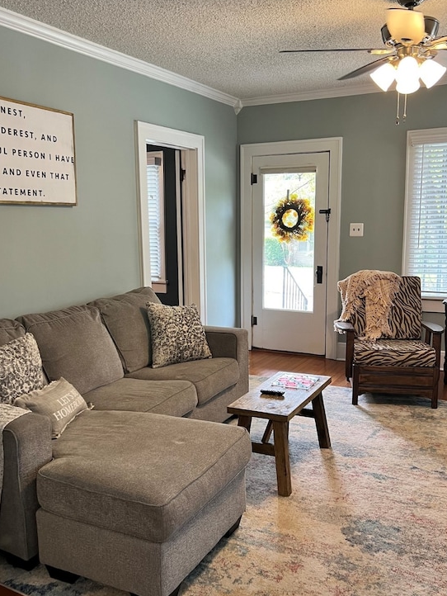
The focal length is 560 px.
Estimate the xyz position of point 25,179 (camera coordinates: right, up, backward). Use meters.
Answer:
(-1.16, 0.69, -3.27)

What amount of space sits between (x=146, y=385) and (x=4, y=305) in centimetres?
93

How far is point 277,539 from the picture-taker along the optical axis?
247 centimetres

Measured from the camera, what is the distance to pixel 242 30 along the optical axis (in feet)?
11.4

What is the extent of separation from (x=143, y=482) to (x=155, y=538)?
0.19 m

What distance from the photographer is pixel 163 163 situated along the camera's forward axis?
5.54 m

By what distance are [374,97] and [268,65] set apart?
1308mm

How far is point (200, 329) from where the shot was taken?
3856 millimetres

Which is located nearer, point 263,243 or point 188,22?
point 188,22

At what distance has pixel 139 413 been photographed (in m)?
2.67

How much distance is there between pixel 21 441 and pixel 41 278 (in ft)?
4.98

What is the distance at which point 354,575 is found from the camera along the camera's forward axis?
7.31 ft

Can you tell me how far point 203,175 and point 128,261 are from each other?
137 cm

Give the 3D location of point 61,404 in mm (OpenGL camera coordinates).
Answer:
(-749, -493, -2584)

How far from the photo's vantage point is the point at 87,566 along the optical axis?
6.81ft

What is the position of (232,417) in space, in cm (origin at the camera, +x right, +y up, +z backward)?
(6, -82, -389)

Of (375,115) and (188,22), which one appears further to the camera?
(375,115)

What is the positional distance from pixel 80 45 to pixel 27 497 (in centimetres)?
281

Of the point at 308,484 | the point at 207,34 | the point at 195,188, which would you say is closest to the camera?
the point at 308,484

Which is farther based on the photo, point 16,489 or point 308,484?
point 308,484

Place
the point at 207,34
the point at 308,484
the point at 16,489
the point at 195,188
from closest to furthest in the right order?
1. the point at 16,489
2. the point at 308,484
3. the point at 207,34
4. the point at 195,188

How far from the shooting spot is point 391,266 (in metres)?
5.25

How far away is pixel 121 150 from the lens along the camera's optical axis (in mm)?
4101
